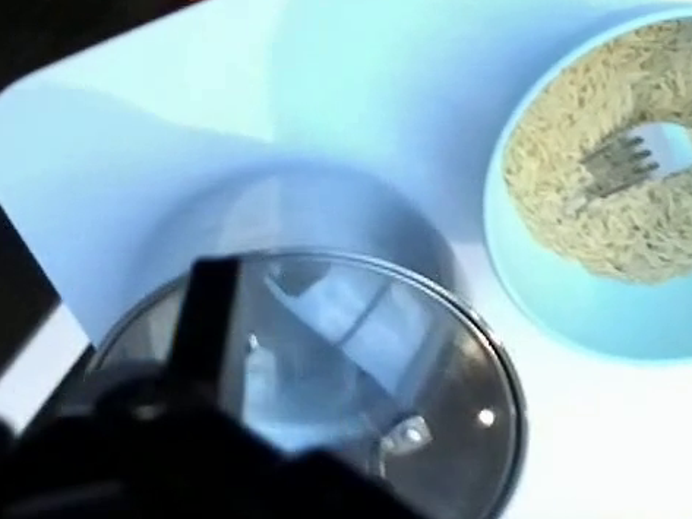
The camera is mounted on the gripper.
Point (441, 84) — depth (centimeters)? Number only.

46.2

Please determine how far apart point (555, 116) and point (180, 46) are. Use centimeters. Number only.

16.2

Estimate the distance from the camera to point (6, 95). Use centimeters. Number only.

44.7

